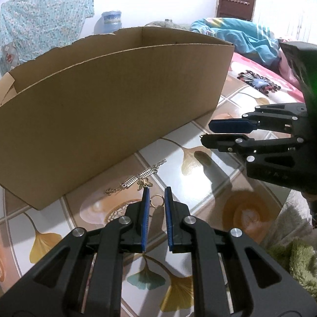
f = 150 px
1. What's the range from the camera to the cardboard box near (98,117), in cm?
I'd estimate 10.0 centimetres.
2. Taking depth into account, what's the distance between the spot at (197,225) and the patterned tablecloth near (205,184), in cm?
approx 7.9 centimetres
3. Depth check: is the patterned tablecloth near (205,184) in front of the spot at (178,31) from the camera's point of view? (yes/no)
yes
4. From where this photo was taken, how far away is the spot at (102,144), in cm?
Depth: 12.3 centimetres.
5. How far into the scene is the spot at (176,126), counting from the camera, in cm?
About 18.6 centimetres.
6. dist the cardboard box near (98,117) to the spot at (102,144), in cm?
My estimate is 3.0 centimetres.
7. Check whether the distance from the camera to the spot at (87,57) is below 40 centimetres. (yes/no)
yes
